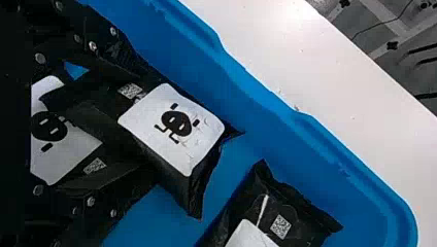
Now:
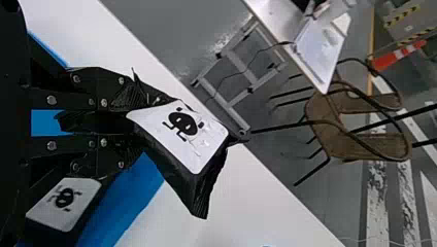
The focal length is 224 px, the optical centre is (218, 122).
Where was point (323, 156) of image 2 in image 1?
out of view
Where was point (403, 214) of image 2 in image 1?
out of view
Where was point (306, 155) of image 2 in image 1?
out of view
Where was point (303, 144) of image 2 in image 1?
out of view
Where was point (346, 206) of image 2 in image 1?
out of view
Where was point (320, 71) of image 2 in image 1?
out of view
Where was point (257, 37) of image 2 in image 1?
out of view
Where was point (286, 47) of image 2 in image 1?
out of view
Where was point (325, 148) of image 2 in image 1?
out of view
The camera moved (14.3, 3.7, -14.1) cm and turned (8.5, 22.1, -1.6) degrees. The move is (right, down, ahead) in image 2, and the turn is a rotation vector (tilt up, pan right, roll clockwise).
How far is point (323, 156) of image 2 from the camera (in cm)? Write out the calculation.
Same point in image 1: out of view, so can't triangulate
Depth by eye ~ 212.8 cm
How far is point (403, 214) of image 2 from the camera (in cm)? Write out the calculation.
Same point in image 1: out of view, so can't triangulate
Depth by eye ~ 268.8 cm
